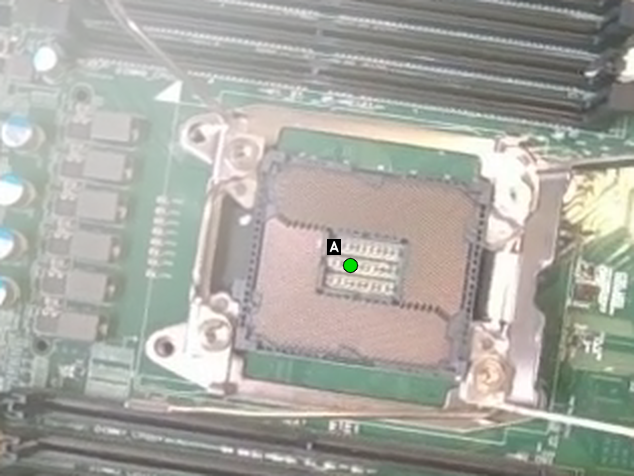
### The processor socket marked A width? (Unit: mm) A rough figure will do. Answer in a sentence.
Side to side, the width of the processor socket marked A is about 57 mm.

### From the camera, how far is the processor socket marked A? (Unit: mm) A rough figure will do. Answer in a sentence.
In camera coordinates, the processor socket marked A has a depth of 205 mm.

